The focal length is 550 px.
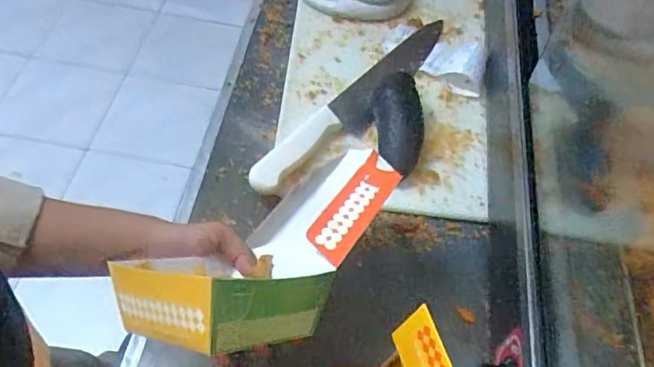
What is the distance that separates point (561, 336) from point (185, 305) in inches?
10.81

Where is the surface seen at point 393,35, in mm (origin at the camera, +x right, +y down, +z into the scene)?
(89, -197, 713)

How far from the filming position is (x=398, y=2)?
730mm

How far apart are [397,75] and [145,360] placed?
398 millimetres

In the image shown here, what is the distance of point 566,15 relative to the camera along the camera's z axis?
2.075 feet

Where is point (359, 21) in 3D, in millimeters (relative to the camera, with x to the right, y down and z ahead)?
(43, -217, 720)

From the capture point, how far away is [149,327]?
0.35 meters

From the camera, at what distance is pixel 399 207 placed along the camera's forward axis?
592 mm

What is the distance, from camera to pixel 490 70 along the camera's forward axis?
66.3 cm

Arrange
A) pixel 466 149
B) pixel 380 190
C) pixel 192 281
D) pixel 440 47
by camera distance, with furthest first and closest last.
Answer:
pixel 440 47
pixel 466 149
pixel 380 190
pixel 192 281

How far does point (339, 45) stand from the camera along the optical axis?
0.71 metres

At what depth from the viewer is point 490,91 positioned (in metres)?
0.66

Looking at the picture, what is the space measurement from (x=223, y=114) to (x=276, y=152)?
4.49 inches

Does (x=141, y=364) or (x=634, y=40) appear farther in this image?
(x=634, y=40)

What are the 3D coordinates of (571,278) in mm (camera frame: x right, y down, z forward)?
(193, 75, 426)

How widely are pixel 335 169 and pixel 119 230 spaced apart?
0.18m

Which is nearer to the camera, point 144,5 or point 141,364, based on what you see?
point 141,364

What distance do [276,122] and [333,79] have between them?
0.302ft

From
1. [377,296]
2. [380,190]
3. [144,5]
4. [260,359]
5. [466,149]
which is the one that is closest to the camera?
[380,190]

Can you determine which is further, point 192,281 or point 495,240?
point 495,240

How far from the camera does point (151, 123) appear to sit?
5.973ft

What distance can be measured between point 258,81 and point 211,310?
40.6 cm

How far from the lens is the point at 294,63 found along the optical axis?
2.231 feet
